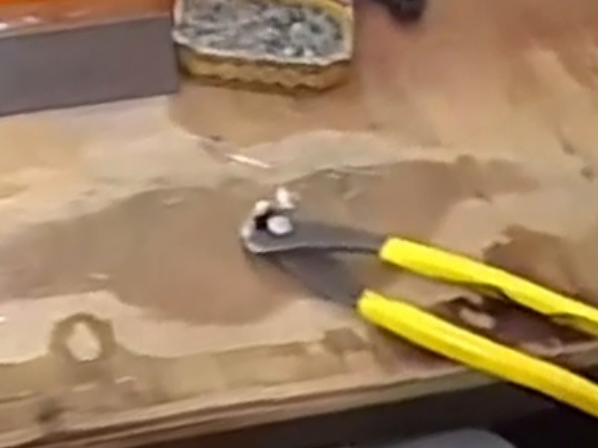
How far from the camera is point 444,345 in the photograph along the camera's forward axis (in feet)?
1.538

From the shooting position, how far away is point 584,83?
576mm

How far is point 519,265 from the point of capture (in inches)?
19.81

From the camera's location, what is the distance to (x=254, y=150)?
0.533 metres

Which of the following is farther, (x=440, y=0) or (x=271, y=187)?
(x=440, y=0)

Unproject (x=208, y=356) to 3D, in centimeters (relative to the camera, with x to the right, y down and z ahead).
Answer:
(-3.7, 5.4, 47.0)

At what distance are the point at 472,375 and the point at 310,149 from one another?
0.432 ft

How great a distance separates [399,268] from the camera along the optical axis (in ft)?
1.632

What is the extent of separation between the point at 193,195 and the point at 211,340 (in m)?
0.075

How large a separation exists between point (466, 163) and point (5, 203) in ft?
0.702

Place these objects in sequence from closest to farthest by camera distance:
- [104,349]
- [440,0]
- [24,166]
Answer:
1. [104,349]
2. [24,166]
3. [440,0]

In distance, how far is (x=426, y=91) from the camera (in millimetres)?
565

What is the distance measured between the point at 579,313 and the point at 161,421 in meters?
0.175

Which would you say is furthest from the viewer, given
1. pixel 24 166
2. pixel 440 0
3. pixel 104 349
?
pixel 440 0

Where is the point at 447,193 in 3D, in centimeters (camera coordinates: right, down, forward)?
(6.8, -1.4, 53.6)

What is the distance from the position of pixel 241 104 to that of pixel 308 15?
0.066m

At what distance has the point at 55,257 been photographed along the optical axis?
487mm

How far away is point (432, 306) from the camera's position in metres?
0.488

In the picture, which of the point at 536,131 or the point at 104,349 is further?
the point at 536,131

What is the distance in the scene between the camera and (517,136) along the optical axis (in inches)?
21.82

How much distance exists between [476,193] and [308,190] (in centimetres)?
7.8

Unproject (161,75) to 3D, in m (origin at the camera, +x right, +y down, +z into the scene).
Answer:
(-0.066, -0.072, 0.546)

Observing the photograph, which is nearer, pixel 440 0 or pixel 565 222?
pixel 565 222
